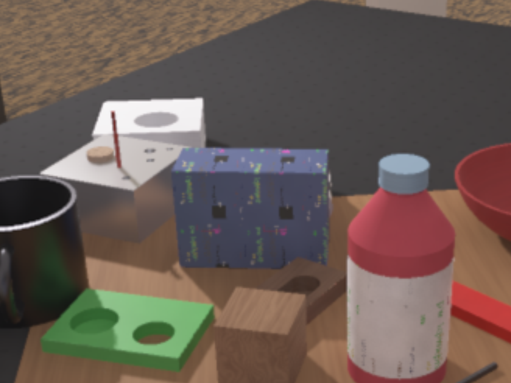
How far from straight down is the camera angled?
roughly 65 deg
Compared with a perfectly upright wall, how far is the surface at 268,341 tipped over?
roughly 0 deg
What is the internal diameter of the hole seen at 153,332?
roughly 3.0 cm
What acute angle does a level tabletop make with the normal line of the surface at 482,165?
roughly 25 deg
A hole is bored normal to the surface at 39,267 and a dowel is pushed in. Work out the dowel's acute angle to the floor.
roughly 0 deg
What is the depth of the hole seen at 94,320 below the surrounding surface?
roughly 1.0 cm
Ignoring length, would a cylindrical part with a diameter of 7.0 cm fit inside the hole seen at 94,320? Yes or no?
no
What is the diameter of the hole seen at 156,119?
roughly 4.6 cm
